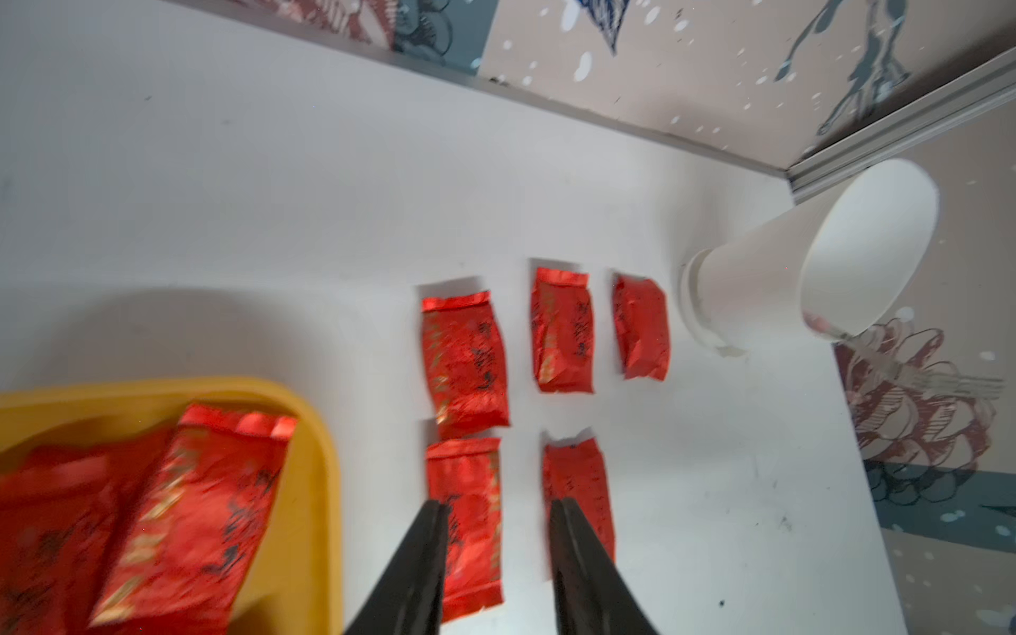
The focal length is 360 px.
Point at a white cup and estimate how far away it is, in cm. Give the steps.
Location: (769, 274)
Edges: (789, 210), (851, 335)
Size in pixels = √((851 - 789)² + (335 - 210)²) = 140 px
Physical size ≈ 12.4 cm
Distance from the camera = focal length × physical size / size in pixels = 360 × 12.4 / 140 = 31.9 cm
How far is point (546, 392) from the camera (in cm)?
29.3
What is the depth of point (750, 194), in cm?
51.0
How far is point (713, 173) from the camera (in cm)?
48.4
